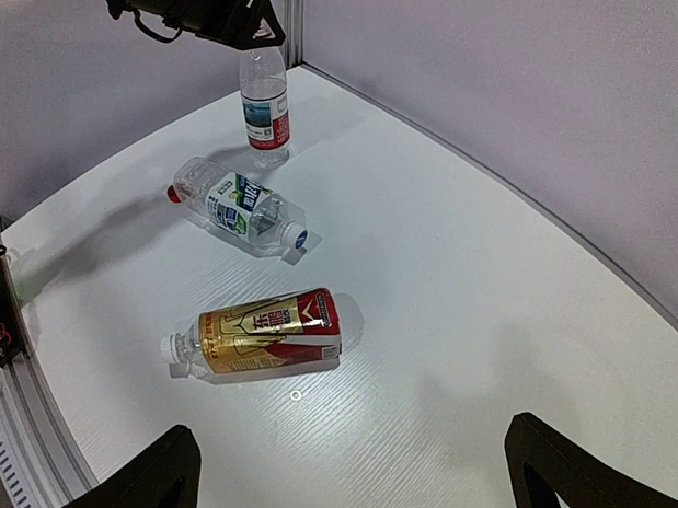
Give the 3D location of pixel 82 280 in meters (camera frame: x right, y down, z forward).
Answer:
(-0.356, 0.038, 0.440)

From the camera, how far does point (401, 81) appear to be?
2.133 feet

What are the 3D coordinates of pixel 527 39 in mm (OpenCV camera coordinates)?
(278, -313, 444)

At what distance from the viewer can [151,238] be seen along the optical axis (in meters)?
0.490

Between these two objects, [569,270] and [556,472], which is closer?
[556,472]

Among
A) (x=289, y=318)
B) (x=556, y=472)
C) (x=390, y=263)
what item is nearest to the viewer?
(x=556, y=472)

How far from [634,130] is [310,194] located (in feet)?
1.635

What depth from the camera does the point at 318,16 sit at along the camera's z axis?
2.193 ft

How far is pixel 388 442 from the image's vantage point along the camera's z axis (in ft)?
1.149

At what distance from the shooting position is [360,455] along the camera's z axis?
342 mm

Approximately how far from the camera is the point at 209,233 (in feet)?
1.635

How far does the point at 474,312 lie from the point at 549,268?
0.495 feet

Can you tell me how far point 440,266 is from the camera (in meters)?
0.482

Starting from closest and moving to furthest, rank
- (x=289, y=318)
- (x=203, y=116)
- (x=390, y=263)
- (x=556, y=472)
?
1. (x=556, y=472)
2. (x=289, y=318)
3. (x=390, y=263)
4. (x=203, y=116)

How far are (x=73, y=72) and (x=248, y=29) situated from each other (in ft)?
1.217

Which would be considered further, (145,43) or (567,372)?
(145,43)

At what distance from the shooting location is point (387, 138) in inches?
25.05

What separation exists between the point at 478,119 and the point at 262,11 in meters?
0.401

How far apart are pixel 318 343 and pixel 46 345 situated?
364mm

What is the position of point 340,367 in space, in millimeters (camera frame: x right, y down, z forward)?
(1, 124, 399)

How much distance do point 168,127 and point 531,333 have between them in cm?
70.0

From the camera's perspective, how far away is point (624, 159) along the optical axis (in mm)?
444

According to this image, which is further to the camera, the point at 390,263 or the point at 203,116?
the point at 203,116
